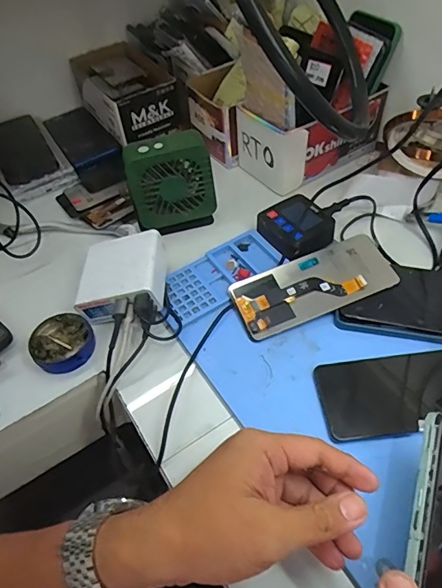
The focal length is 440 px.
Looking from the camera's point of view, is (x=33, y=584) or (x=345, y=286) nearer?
(x=33, y=584)

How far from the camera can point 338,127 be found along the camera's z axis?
1.466ft

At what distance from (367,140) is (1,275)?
50.8cm

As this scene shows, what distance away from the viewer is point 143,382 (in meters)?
0.425

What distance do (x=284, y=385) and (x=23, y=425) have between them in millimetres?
247

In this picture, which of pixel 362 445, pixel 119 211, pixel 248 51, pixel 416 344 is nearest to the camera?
pixel 362 445

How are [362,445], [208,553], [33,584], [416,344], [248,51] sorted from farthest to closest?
[248,51]
[416,344]
[362,445]
[33,584]
[208,553]

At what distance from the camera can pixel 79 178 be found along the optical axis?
62.3 centimetres

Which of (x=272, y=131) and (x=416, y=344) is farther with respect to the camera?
(x=272, y=131)

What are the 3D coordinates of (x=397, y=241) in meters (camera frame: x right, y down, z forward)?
(0.209, -0.062, 0.519)

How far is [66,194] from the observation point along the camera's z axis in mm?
625

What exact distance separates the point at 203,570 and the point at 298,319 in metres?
0.255

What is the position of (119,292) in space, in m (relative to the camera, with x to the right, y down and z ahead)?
(-0.100, -0.001, 0.432)

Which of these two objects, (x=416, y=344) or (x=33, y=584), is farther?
(x=416, y=344)

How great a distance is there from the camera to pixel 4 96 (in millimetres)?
637

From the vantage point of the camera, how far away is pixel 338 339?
1.414ft

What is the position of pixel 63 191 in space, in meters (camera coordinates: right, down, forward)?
(-0.222, -0.145, 0.621)

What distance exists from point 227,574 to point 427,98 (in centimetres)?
49.8

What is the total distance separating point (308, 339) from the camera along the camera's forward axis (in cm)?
43.0

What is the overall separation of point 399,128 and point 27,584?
55.3 cm

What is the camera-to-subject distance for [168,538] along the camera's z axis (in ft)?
0.788

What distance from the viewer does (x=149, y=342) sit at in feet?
1.439

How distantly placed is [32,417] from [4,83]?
48.0cm
